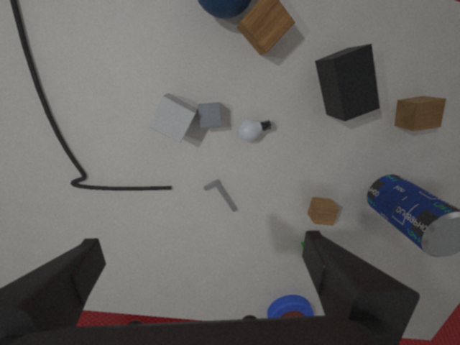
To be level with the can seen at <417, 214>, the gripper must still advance 15.1 cm.
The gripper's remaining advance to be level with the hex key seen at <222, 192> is 23.1 cm.
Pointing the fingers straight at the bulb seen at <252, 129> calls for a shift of 5.1 cm right and 0.1 cm up.
